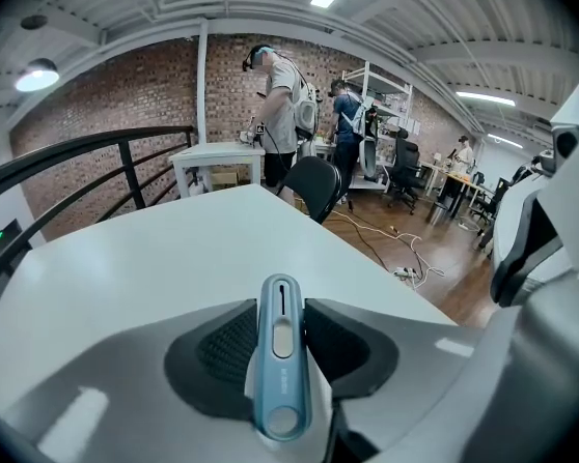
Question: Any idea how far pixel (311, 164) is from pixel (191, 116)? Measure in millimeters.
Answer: around 2360 millimeters

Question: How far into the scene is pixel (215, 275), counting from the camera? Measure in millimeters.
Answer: around 157 millimeters

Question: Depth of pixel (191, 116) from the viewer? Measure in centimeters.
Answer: around 174.6 centimeters

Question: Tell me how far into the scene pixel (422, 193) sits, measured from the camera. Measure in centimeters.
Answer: around 311.1 centimeters

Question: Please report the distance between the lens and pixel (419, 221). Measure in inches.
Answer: around 76.8 inches

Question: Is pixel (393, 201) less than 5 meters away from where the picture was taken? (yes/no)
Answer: yes

